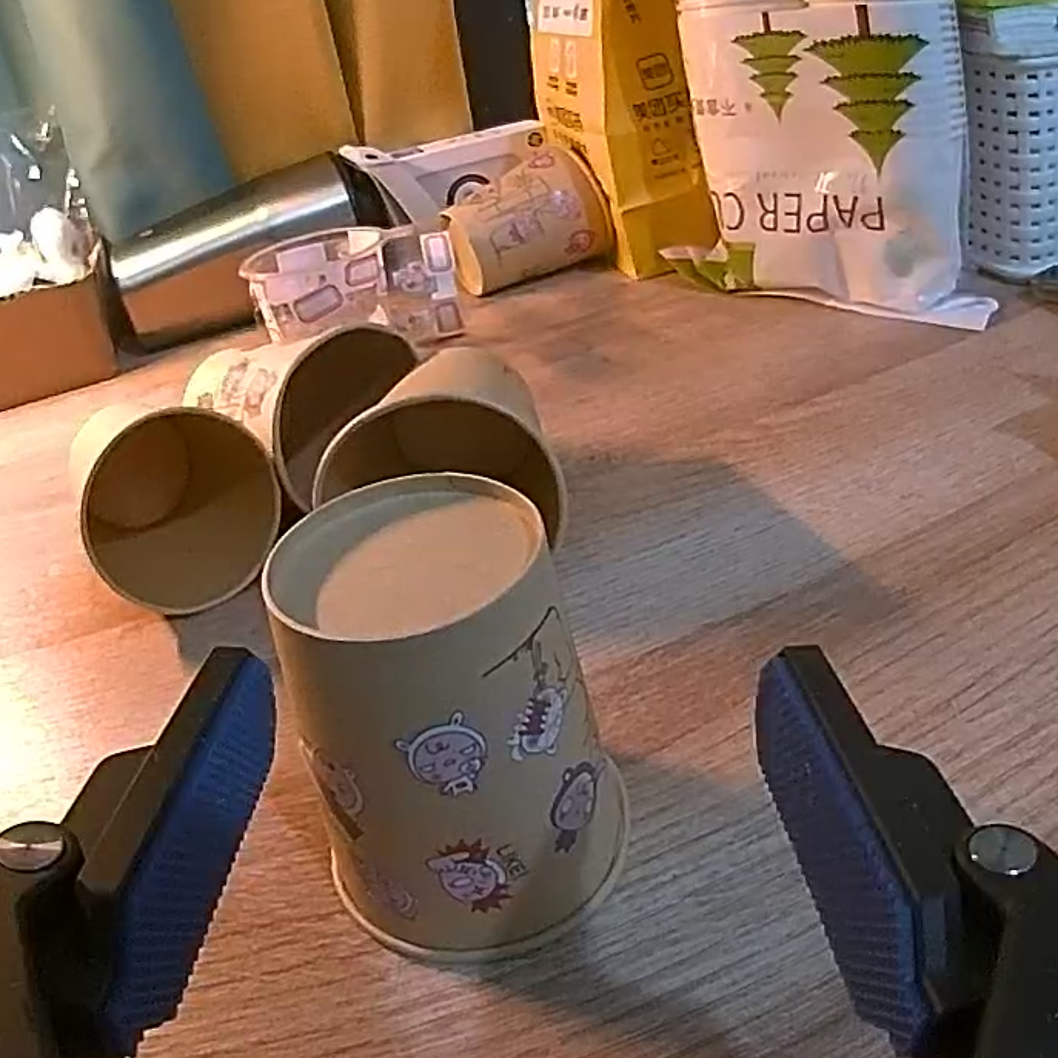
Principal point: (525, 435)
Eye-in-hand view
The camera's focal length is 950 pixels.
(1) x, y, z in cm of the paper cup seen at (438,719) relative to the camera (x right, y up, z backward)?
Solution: (-1.3, -5.1, -15.3)
